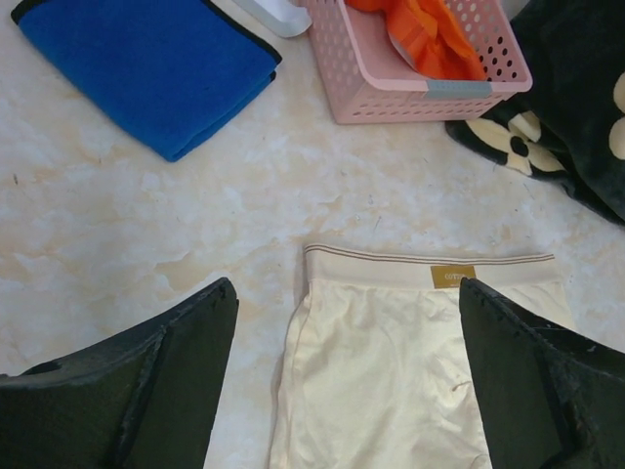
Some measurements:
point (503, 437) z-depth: 4.0 in
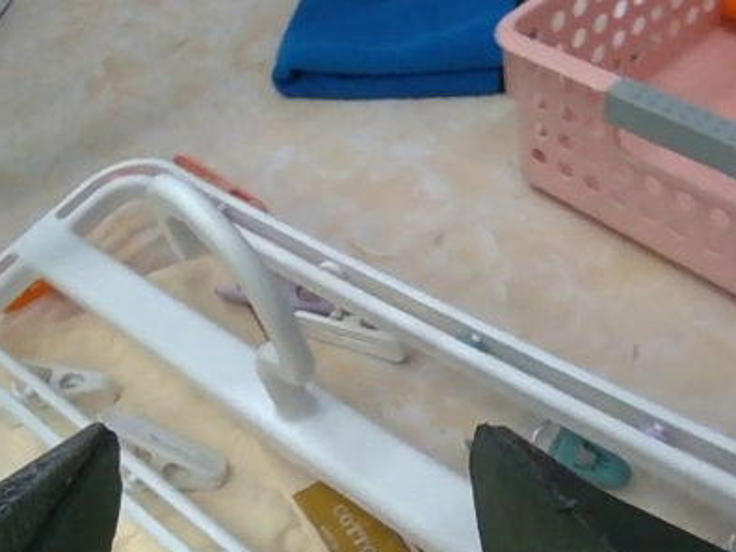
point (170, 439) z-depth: 12.4 in
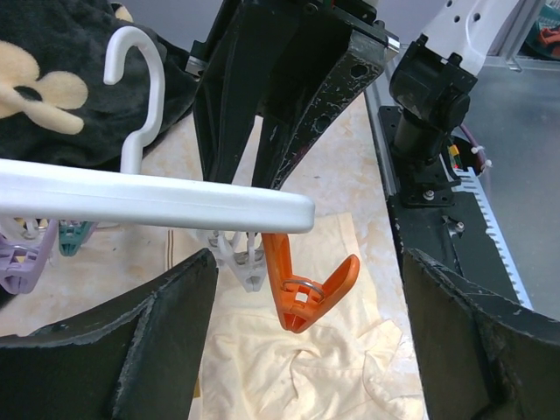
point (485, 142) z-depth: 21.4 in
